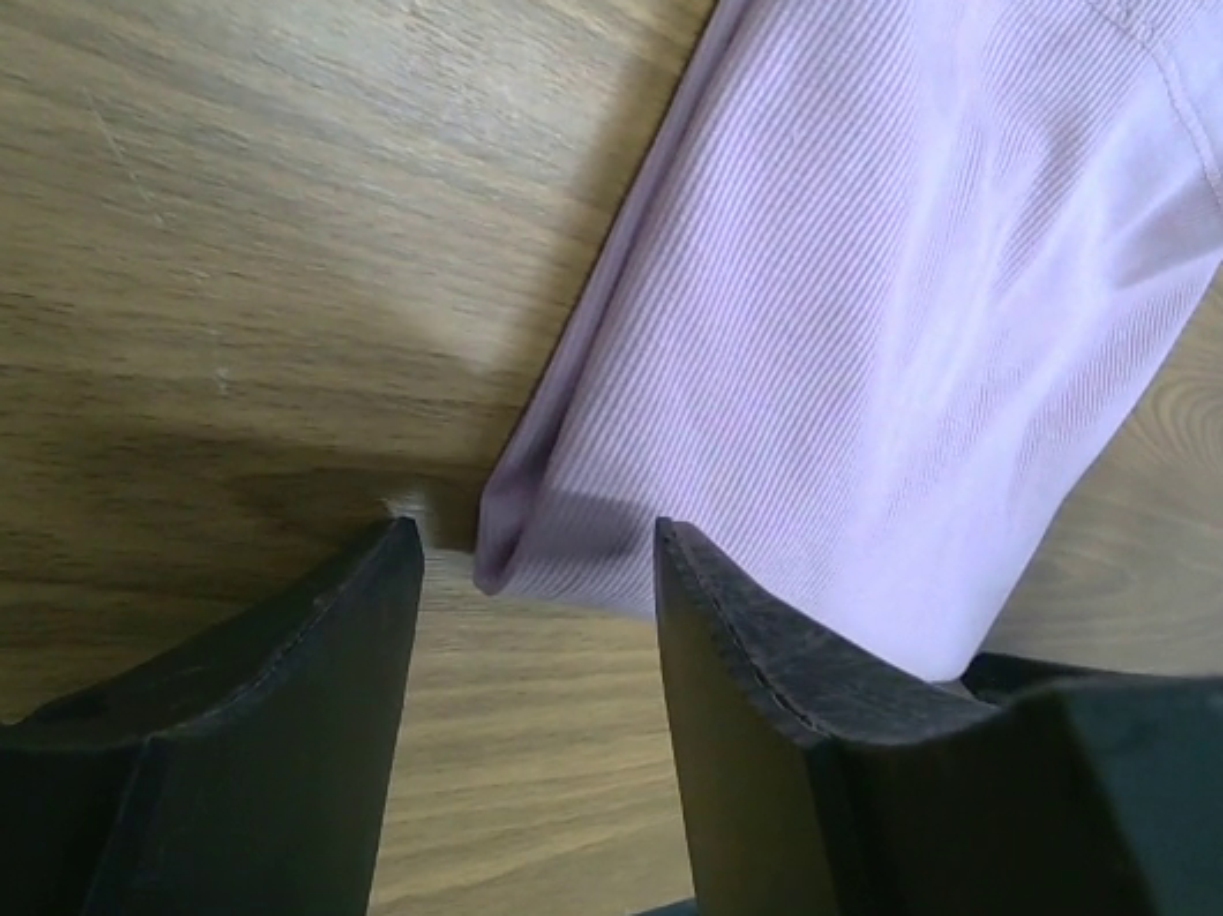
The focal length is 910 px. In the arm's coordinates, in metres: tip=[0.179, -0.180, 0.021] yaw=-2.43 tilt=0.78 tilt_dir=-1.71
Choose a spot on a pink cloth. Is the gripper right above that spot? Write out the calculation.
Pink cloth: pixel (965, 151)
Spot straight below the gripper: (504, 517)
Gap right in the image ≈ 0.103 m
Gap up in the image ≈ 0.055 m
Image right, in the arm's axes = (cos(yaw), sin(yaw)) = (cos(-2.43), sin(-2.43)) = (-0.757, -0.653)
Image up, in the arm's axes = (-sin(yaw), cos(yaw)) = (0.653, -0.757)
Move = gap right × image right + gap up × image up = 0.103 × (-0.757, -0.653) + 0.055 × (0.653, -0.757) = (-0.042, -0.109) m
Target = tip + move = (0.179, -0.180) + (-0.042, -0.109) = (0.137, -0.289) m
Distance to move = √((-0.042)² + (-0.109)²) = 0.117 m
Lined up (within 0.02 m)? 0.117 ≥ 0.02, so no
